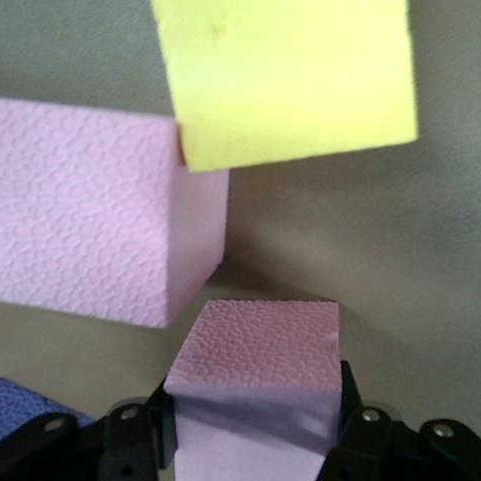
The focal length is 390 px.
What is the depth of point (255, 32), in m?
0.090
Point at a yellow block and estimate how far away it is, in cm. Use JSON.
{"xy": [276, 80], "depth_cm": 9.3}
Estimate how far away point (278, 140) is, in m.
0.097
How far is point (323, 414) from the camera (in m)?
0.122
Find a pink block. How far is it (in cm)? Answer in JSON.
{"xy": [95, 224], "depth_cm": 10.7}
